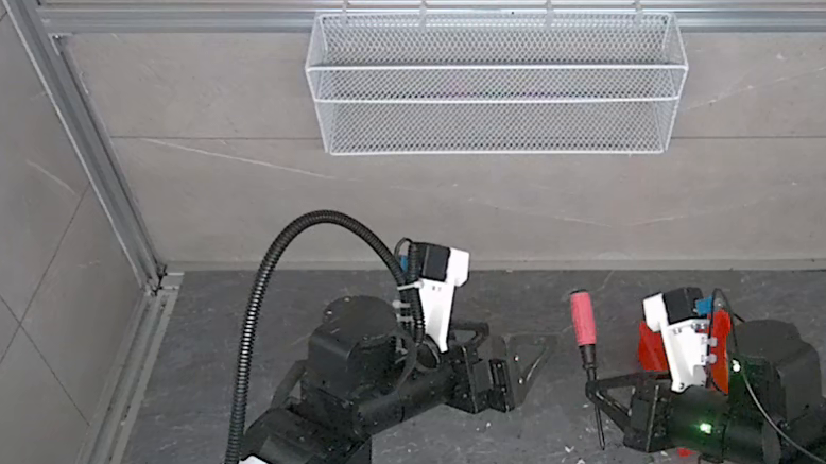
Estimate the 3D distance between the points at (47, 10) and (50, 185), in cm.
21.4
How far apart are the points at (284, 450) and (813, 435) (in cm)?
40.9
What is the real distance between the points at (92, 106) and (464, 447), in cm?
68.1
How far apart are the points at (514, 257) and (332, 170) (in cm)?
32.1
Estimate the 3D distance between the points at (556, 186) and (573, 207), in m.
0.04
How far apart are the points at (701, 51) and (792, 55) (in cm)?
12.3
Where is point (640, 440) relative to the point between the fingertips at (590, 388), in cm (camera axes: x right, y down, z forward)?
3.1, 3.9, -9.5
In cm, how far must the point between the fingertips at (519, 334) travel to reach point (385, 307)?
18.4
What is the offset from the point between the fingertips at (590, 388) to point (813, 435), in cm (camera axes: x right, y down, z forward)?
15.4, 2.6, -16.1
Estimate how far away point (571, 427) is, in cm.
104.9
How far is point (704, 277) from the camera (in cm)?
123.6
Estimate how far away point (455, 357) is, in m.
0.65
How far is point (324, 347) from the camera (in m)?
0.56
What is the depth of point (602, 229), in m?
1.22
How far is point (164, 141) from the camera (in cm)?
108.6
